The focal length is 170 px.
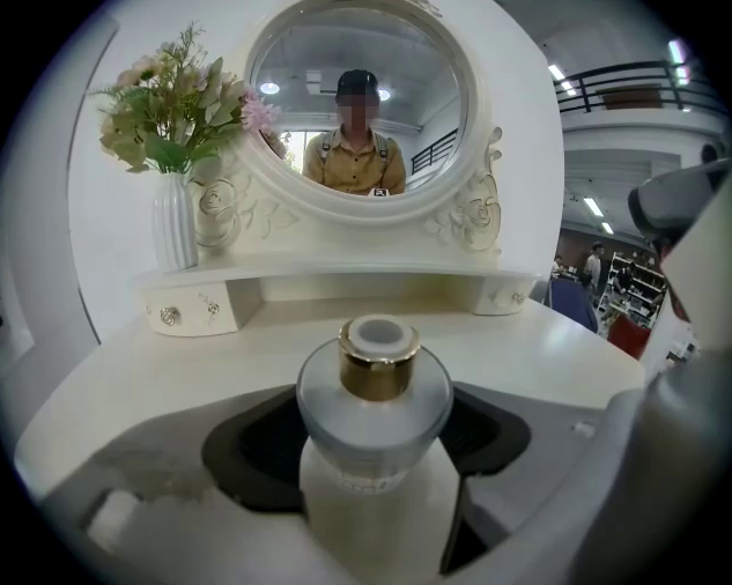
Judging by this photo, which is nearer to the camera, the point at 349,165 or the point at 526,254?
the point at 526,254

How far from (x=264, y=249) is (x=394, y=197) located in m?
0.249

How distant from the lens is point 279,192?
243 millimetres

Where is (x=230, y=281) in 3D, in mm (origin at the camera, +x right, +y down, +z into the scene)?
(-173, -14, 192)

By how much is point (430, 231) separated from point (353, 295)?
0.649 feet

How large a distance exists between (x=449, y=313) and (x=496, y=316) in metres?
0.100

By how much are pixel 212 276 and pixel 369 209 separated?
0.811 feet

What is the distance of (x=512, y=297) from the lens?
27.0 cm

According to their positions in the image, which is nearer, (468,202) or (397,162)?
(468,202)

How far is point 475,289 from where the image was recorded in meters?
0.275

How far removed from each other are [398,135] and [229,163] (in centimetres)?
506.6

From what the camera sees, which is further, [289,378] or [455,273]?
[455,273]

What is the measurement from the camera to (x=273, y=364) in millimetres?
168

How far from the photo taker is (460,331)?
0.245 metres

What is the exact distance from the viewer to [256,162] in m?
0.213

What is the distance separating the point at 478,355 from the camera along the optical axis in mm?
194

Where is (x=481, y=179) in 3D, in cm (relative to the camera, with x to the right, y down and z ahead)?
(24.6, -24.2, 29.5)

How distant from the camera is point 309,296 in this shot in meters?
0.313

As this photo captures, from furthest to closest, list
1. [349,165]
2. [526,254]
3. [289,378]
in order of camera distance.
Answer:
[349,165], [526,254], [289,378]

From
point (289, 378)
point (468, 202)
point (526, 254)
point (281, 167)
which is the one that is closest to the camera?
point (289, 378)

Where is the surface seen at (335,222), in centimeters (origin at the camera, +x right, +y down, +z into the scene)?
(-5.1, -11.8, 28.0)

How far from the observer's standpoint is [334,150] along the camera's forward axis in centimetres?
74.1

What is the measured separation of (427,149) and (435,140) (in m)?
0.321
